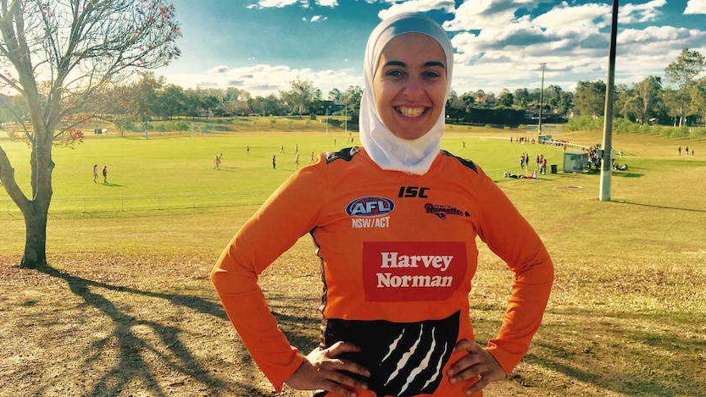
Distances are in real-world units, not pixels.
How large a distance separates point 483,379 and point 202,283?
7.87m

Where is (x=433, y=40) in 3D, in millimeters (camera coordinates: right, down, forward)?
(346, -681, 2140)

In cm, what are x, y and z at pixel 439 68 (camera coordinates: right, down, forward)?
(37, -56, 215)

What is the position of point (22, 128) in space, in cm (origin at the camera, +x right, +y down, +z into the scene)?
(-875, -186, 1324)

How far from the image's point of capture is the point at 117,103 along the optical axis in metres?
14.0

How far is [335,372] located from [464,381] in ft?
1.94

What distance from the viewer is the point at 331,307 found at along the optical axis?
2.09 meters

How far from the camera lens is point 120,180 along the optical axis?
126ft

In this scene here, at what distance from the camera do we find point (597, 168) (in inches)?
1717

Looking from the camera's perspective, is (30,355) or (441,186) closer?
(441,186)

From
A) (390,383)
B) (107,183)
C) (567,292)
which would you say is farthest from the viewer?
(107,183)

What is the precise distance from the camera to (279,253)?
6.84 feet

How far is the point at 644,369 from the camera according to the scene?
5.05 meters

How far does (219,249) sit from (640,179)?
3298 centimetres

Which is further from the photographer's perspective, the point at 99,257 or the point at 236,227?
the point at 236,227

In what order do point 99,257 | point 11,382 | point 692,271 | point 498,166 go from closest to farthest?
point 11,382, point 692,271, point 99,257, point 498,166

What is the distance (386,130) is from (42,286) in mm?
9163

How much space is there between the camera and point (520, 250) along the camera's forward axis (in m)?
2.35

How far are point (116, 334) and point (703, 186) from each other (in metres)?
36.7

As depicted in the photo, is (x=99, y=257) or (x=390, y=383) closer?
(x=390, y=383)

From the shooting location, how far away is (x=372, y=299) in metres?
2.01

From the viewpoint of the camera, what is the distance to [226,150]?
67554 millimetres

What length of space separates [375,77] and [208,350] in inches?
171
